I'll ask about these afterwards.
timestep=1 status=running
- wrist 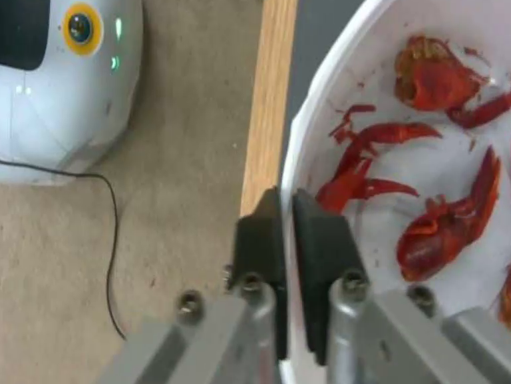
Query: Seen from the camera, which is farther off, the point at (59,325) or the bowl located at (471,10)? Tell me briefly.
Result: Farther: the point at (59,325)
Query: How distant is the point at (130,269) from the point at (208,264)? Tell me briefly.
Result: It's about 25.6 cm.
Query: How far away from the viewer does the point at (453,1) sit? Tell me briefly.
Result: Roughly 15.8 cm.
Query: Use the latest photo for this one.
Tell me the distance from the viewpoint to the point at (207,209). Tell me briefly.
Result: I'd estimate 104.6 cm.
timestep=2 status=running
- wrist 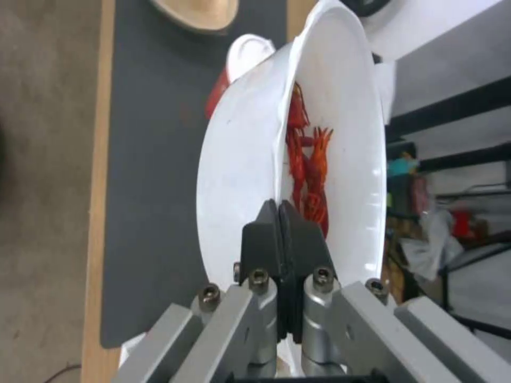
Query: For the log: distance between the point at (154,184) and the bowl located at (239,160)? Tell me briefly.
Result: The distance is about 38.7 cm.
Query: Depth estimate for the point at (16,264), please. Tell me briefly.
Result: It's about 101.3 cm away.
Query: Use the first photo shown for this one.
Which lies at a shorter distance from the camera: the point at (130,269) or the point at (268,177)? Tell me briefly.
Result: The point at (268,177), I think.
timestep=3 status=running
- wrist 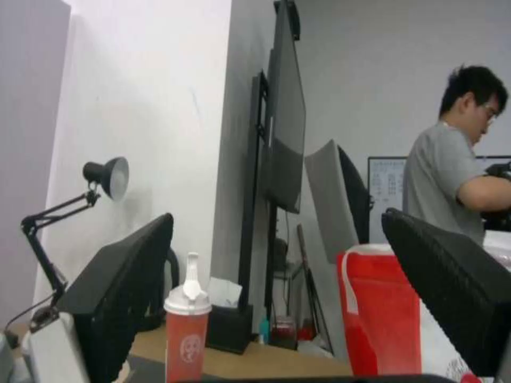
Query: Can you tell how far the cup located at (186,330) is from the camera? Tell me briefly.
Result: About 45.5 cm from the camera.
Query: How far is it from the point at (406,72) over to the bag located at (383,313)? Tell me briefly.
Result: Just about 336.9 cm.
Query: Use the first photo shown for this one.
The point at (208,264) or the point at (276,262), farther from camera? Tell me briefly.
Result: It would be the point at (208,264).
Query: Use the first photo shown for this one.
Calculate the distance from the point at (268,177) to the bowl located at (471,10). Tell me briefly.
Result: approx 13.9 cm
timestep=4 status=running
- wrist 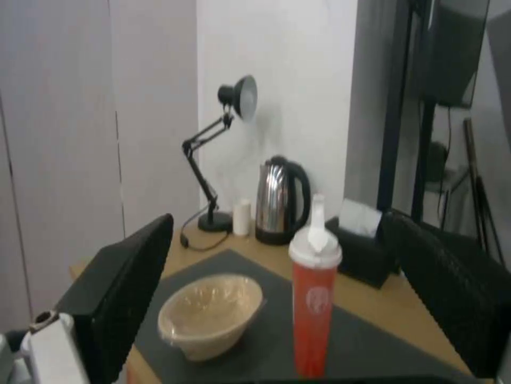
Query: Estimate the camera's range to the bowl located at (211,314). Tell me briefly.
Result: About 55.7 cm from the camera.
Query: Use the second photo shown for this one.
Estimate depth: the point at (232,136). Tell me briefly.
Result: I'd estimate 17.7 cm.
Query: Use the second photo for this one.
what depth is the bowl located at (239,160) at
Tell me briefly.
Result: Close to 16.9 cm.
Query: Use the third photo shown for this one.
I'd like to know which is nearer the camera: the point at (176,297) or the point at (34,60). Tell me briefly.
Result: Should be the point at (176,297).
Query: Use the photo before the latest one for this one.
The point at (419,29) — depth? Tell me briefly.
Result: 304.1 cm from the camera.
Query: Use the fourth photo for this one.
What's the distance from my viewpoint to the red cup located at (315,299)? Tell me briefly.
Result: I'd estimate 42.3 cm.
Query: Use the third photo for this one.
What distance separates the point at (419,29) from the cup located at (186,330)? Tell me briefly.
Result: Somewhere around 370.3 cm.
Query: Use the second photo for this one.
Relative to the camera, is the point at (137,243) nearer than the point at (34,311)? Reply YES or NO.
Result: YES
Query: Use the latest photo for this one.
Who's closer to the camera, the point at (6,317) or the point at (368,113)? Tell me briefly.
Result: The point at (368,113), I think.
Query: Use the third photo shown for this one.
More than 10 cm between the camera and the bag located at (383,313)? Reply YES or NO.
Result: YES
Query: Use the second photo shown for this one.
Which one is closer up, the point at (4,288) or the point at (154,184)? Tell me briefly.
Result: It looks like the point at (154,184) is nearer.
